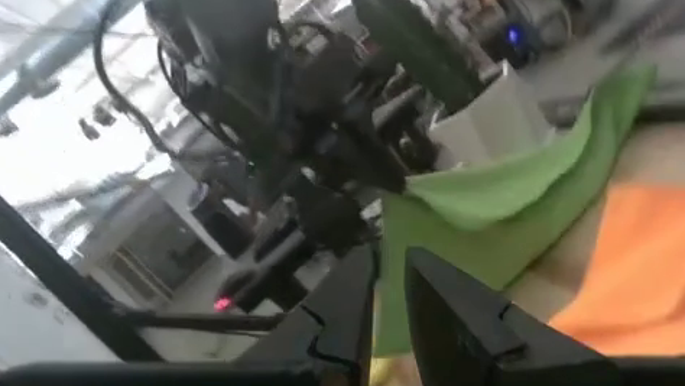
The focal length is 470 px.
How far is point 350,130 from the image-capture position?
0.403 m

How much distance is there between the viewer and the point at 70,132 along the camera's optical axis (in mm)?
3871

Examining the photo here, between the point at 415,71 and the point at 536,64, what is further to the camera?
the point at 536,64

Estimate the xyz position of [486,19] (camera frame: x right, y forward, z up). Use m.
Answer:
(1.335, 4.311, 1.610)

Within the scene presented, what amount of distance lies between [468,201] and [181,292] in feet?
13.626

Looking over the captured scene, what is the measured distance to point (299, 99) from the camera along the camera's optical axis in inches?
14.94

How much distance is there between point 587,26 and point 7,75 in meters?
4.854

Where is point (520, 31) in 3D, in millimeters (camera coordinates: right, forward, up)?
(1637, 4260, 1485)

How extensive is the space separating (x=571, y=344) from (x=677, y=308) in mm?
312

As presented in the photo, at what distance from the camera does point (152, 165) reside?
4087 millimetres

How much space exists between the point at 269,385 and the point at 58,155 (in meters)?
4.534

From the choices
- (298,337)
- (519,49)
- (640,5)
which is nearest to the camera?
(298,337)

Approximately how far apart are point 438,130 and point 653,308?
39.1cm

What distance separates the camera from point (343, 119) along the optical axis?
15.88 inches

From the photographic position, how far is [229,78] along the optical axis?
1.222 feet

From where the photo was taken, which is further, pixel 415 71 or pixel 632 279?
pixel 415 71

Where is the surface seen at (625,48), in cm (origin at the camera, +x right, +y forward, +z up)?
(192.2, 314.8, 98.4)

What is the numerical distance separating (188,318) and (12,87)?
151.29 inches

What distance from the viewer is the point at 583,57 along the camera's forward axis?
3614 mm

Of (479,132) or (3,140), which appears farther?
(3,140)

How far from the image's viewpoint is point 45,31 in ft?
11.720

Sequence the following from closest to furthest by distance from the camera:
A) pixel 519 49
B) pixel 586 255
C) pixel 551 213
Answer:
1. pixel 586 255
2. pixel 551 213
3. pixel 519 49

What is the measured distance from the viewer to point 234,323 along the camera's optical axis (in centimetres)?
76.7
